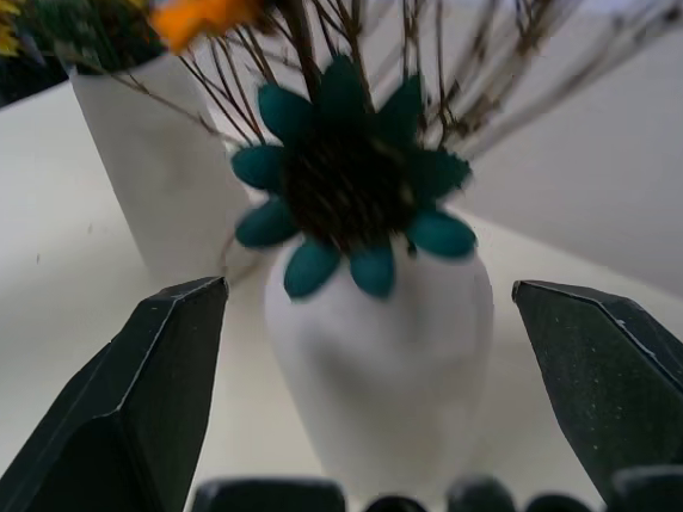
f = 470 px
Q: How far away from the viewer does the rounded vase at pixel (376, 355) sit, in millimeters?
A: 134
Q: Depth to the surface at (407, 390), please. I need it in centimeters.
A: 14.2
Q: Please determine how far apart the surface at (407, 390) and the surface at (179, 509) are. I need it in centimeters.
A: 8.6
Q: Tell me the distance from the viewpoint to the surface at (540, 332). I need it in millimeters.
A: 95
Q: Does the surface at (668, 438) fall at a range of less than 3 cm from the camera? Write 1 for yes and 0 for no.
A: 0
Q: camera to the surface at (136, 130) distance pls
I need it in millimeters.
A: 247
